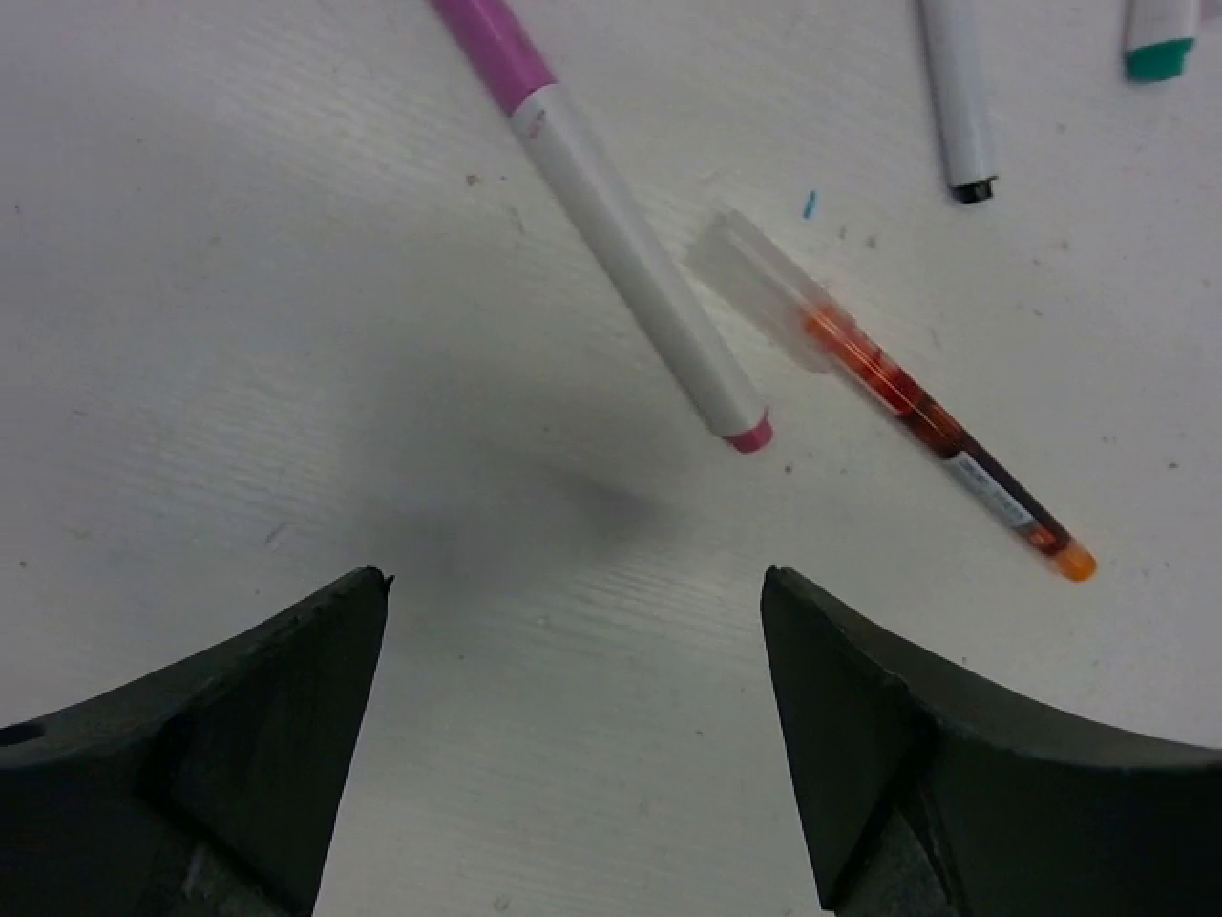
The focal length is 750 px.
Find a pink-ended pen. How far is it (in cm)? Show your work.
Pixel: (548, 125)
Edge pixels: (581, 234), (632, 201)
Apparent size = sqrt((632 - 581)^2 + (234 - 201)^2) = 61 px
Real size: about 1.4 cm
Depth = focal length * real size / apparent size = 750 * 1.4 / 61 = 17.2 cm
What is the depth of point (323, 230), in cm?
15.9
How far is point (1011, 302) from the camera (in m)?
0.189
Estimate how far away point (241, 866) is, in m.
0.088
